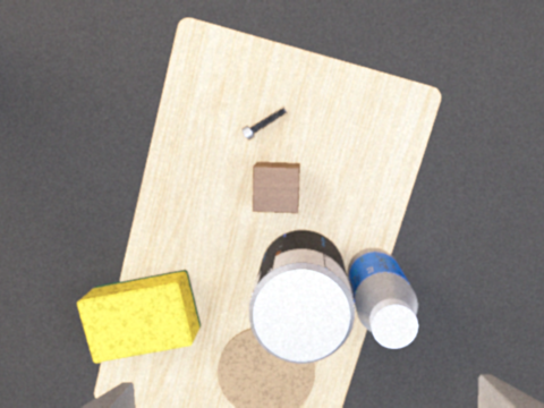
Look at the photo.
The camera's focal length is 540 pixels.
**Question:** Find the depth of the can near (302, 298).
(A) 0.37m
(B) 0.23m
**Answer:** A

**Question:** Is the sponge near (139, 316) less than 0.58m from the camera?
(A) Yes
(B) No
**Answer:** A

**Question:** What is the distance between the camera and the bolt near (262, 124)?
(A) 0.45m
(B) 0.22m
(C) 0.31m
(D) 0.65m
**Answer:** A

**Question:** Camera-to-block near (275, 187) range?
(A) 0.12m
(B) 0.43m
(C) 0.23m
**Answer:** B

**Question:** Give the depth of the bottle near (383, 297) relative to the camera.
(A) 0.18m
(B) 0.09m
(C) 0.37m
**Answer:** C

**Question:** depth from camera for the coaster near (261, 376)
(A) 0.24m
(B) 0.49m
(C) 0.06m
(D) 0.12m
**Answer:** B

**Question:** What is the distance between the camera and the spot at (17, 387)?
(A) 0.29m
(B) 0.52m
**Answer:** B

